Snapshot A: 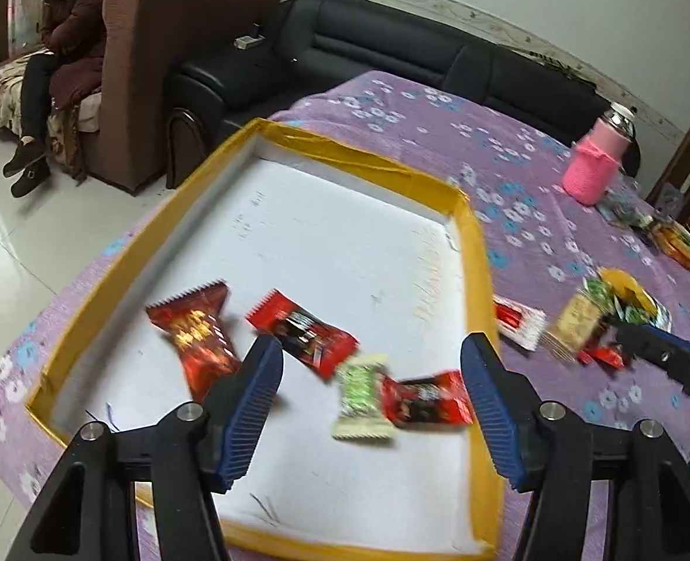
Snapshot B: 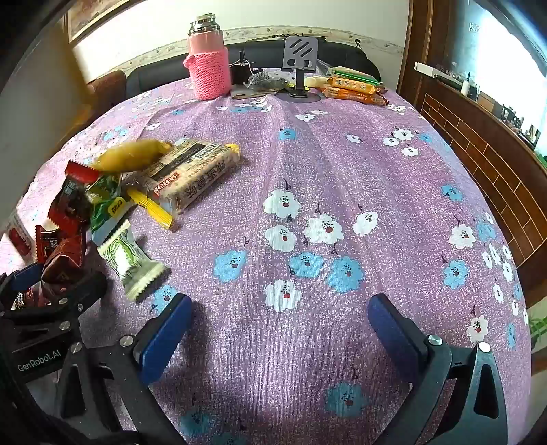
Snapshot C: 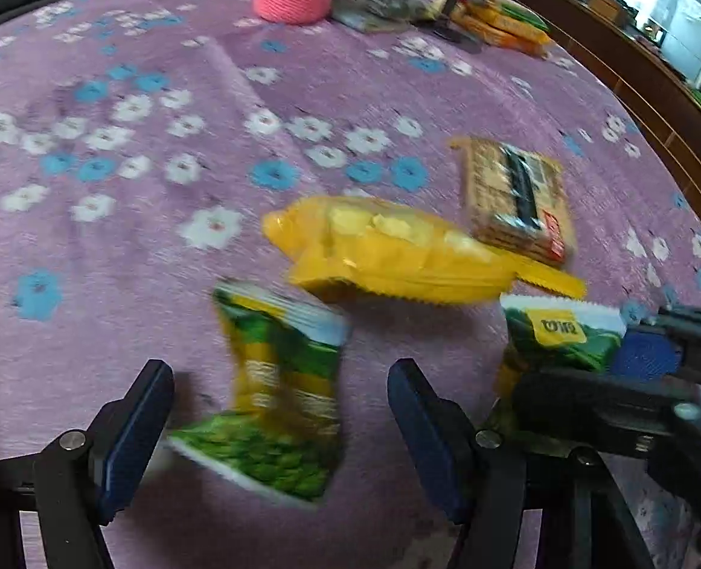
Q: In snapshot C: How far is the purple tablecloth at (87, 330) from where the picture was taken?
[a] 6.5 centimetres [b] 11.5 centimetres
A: [b]
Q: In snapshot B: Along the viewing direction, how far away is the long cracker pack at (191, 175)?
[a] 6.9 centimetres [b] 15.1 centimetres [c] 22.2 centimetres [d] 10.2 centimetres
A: [b]
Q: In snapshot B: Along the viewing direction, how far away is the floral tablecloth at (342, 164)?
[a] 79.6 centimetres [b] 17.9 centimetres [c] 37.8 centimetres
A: [b]
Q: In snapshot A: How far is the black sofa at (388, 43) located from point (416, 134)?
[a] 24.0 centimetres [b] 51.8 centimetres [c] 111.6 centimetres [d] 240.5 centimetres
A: [c]
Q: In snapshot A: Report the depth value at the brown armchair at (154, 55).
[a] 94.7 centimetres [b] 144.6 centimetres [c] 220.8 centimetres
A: [a]
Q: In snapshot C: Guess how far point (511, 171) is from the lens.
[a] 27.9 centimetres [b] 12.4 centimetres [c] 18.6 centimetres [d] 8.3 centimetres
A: [c]
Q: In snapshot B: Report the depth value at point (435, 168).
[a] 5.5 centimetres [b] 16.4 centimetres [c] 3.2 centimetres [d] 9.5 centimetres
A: [b]
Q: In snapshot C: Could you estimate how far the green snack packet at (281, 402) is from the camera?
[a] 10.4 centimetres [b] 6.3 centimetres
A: [a]
